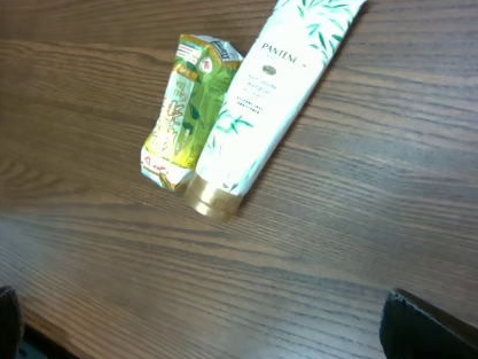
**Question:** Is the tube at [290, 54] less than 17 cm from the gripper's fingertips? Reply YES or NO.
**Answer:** NO

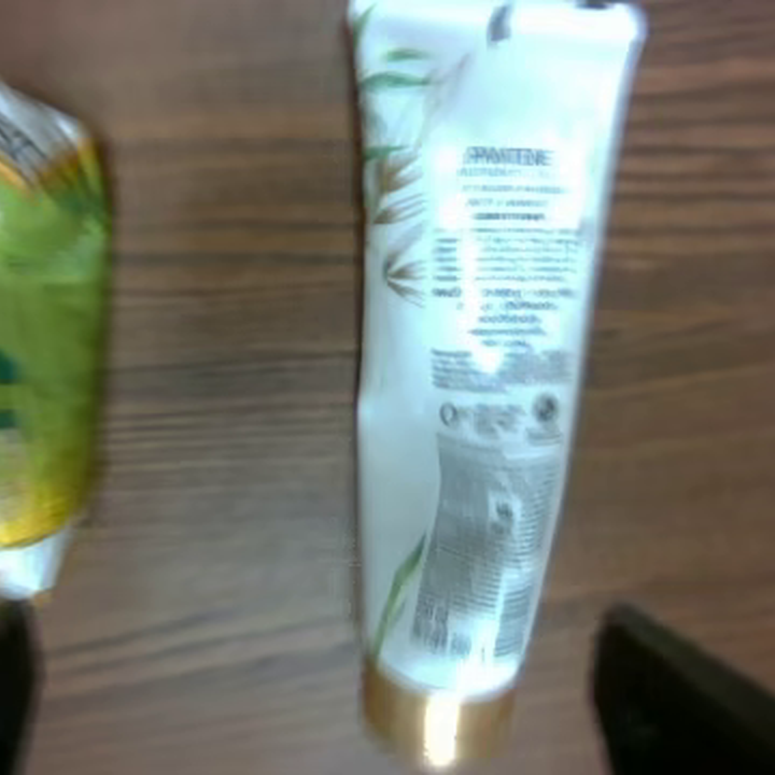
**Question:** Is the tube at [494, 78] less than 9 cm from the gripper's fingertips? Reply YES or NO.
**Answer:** NO

